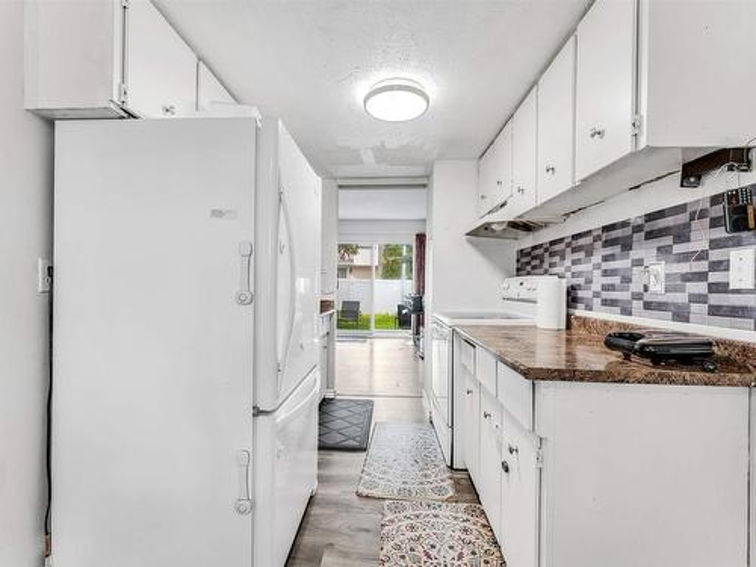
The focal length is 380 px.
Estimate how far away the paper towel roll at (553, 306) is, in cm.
214.1
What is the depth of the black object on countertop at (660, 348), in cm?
111.0
